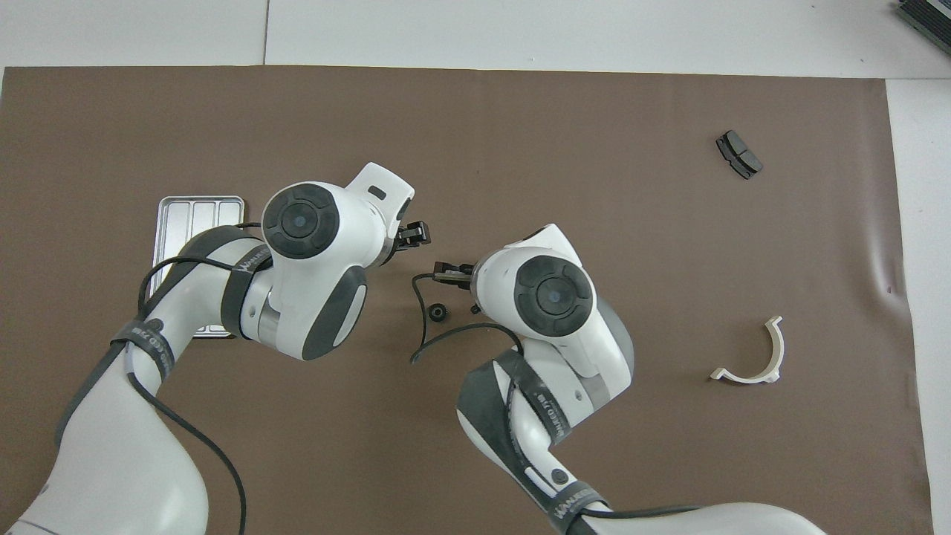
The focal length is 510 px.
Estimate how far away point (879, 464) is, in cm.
84.8
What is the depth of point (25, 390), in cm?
84.7
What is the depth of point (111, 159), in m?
0.897
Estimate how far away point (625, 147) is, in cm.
91.4
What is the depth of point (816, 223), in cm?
89.3
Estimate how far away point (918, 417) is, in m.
0.851
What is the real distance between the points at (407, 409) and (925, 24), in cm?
116.8
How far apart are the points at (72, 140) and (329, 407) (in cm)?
66.3
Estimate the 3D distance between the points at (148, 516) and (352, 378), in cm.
51.1
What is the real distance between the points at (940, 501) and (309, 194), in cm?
107.8
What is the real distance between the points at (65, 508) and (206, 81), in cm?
80.9
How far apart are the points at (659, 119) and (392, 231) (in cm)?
58.1
